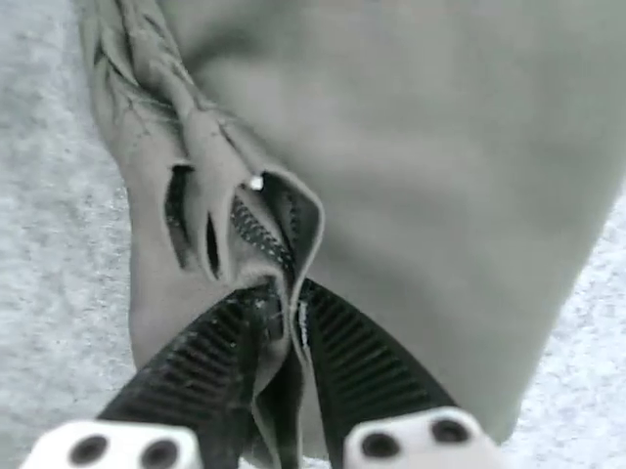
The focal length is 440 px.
<question>Tell me the distance from the viewpoint to the surface at (74, 412). Report lengths in centimeters.</question>
<answer>19.1</answer>
<question>Is the distance from the camera to the surface at (392, 380) smaller than the distance from the camera to the surface at (581, 98)? (Y/N)</question>
<answer>Y</answer>
<question>Report the point-to-point distance between the surface at (47, 63) and the surface at (557, 285). Report lengths in centimeters.</question>
<answer>17.8</answer>
<question>What's the depth to the surface at (385, 402)? Report lengths in centimeters.</question>
<answer>8.6</answer>
<question>Order the surface at (557, 285) and the surface at (47, 63) by distance to the camera: which is closest?</question>
<answer>surface at (47, 63)</answer>
<question>In this picture, how far from the camera is the surface at (481, 113)? Report lengths in centimeters.</question>
<answer>13.2</answer>
